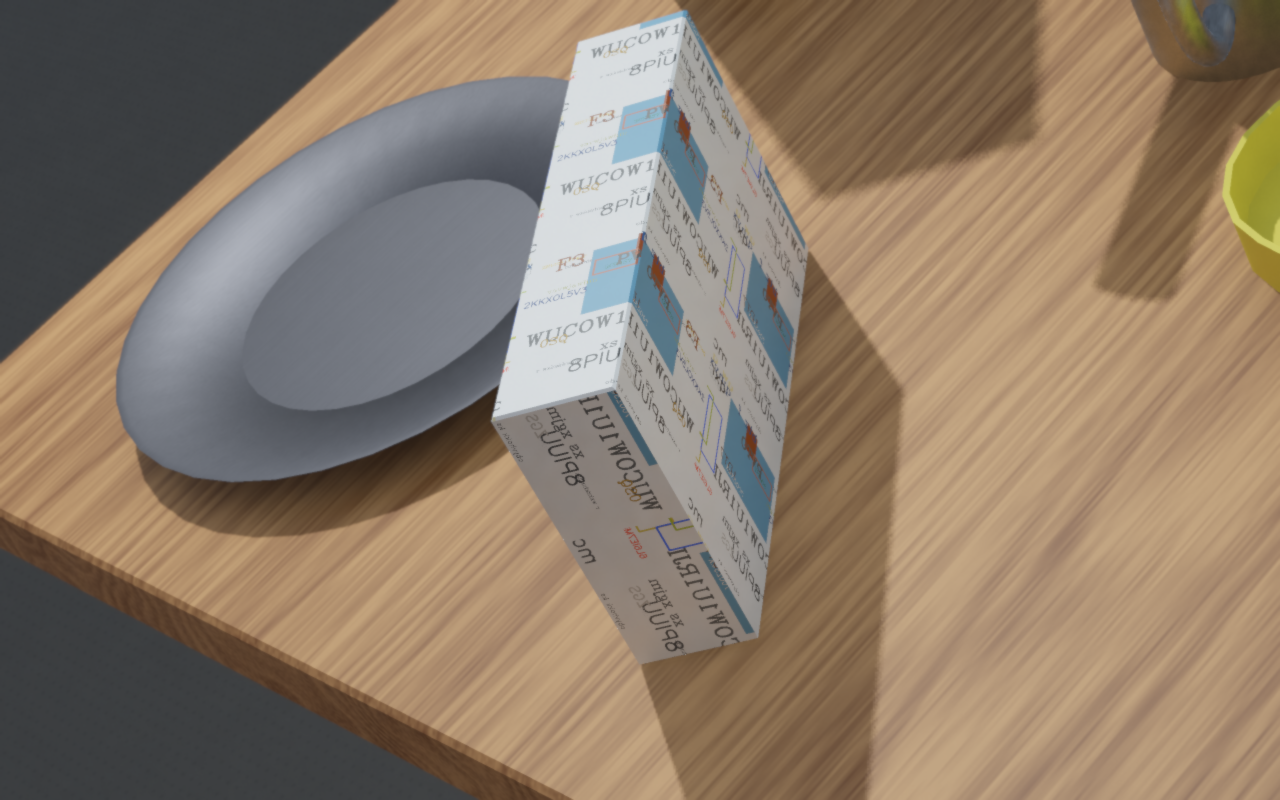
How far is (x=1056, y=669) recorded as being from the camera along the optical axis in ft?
2.80

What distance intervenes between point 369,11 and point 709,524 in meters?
1.78

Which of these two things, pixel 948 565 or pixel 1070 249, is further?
pixel 1070 249

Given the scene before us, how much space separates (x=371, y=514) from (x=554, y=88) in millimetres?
196

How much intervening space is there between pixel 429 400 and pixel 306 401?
0.06m

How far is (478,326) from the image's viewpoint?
42.49 inches

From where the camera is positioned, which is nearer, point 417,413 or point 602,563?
point 602,563

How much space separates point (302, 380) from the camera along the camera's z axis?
3.609 ft

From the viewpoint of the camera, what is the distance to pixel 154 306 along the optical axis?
1.16 meters

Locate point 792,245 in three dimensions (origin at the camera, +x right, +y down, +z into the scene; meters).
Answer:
(0.048, -0.049, 1.024)

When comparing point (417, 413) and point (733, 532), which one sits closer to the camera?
point (733, 532)

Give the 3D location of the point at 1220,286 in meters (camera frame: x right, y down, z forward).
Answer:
(0.167, -0.033, 0.940)

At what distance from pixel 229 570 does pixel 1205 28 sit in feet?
1.15

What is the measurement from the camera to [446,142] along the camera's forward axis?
116.4 cm

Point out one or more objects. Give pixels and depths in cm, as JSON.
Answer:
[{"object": "box", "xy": [657, 342], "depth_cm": 89.2}]

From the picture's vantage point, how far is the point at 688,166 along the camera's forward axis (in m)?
0.95

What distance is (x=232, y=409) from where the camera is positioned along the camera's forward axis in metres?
1.10

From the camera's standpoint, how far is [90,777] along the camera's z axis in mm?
2036
